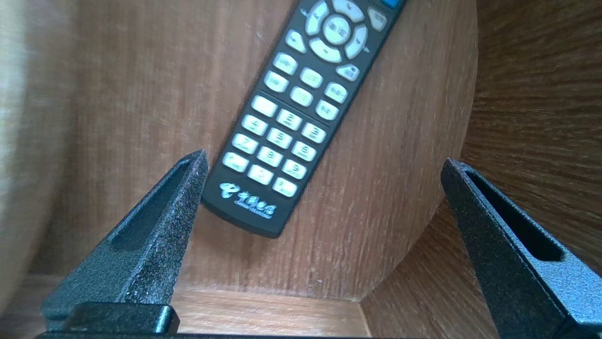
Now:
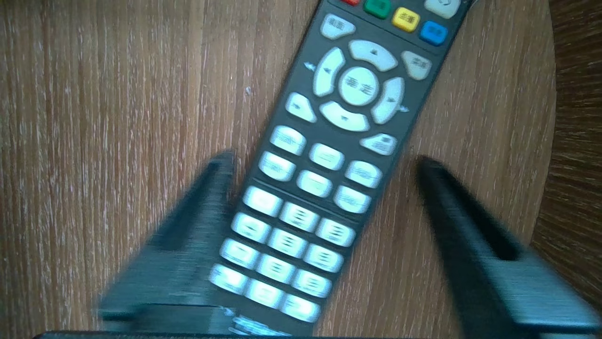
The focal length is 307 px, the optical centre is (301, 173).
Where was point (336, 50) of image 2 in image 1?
[323, 2]
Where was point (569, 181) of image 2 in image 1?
[482, 112]
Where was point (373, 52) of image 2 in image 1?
[348, 7]
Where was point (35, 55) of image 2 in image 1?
[100, 0]
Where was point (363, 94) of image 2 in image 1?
[340, 36]
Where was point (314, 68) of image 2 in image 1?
[307, 14]
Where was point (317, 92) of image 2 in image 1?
[308, 31]
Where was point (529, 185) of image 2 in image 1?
[458, 118]
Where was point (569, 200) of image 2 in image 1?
[481, 125]
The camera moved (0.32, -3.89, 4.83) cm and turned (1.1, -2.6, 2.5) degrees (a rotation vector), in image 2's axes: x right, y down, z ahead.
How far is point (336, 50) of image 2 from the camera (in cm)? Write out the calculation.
Match in image 1: (323, 2)
Lens distortion: small
With the camera's turn undone = (323, 2) rotated by (-1.1, 2.6, -2.5) degrees = (329, 8)
Disparity in y = 8 - 50 = -42 px
Pixels from centre = 8 - 173 = -165 px
Depth = (focal length · move down - pixels from centre · move ahead) / disparity = (307 · (-3.89) - (-165) · 4.83) / (-42) = (-1194.23 - (-796.95)) / (-42) = -397.28 / (-42) = 9.5 cm
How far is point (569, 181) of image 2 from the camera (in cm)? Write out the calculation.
Match in image 1: (482, 112)
Lens distortion: small
With the camera's turn undone = (482, 112) rotated by (-1.1, 2.6, -2.5) degrees = (498, 108)
Disparity in y = 108 - 181 = -73 px
Pixels from centre = 108 - 173 = -65 px
Depth = (focal length · move down - pixels from centre · move ahead) / disparity = (307 · (-3.89) - (-65) · 4.83) / (-73) = (-1194.23 - (-313.95)) / (-73) = -880.28 / (-73) = 12.1 cm
